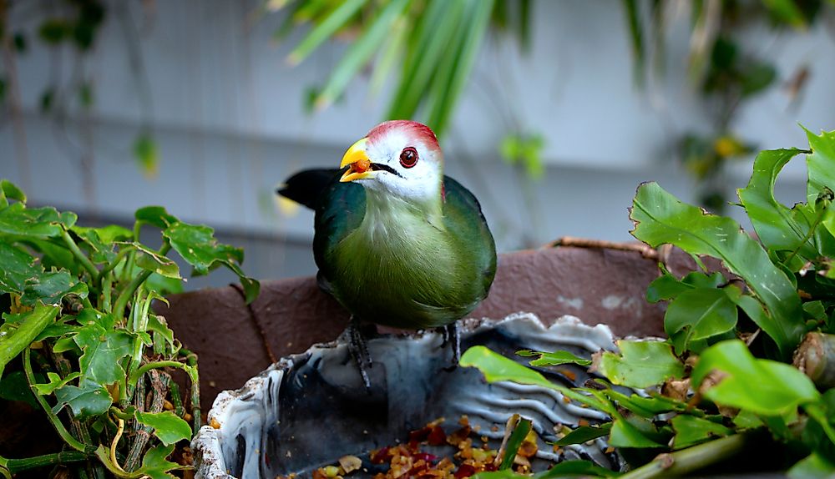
What's the camera depth reading for the plant stem located at (x=48, y=409)?
That's 73.2 centimeters.
Pixel (x=506, y=278) or pixel (x=807, y=249): which one is farther away from the camera?
Pixel (x=506, y=278) is farther.
Given pixel (x=518, y=400) and the green leaf located at (x=726, y=248), return the one farther from the camera.
Pixel (x=518, y=400) is the more distant one.
Find the distance between pixel (x=632, y=316) and the camera.
About 98.4 centimeters.
Distance from the plant stem located at (x=48, y=409) to the green leaf located at (x=726, y=248)?
About 40.4 centimeters apart.
Measure how far pixel (x=518, y=400) and pixel (x=632, y=316) are from each other.
Close to 15.1 centimeters.
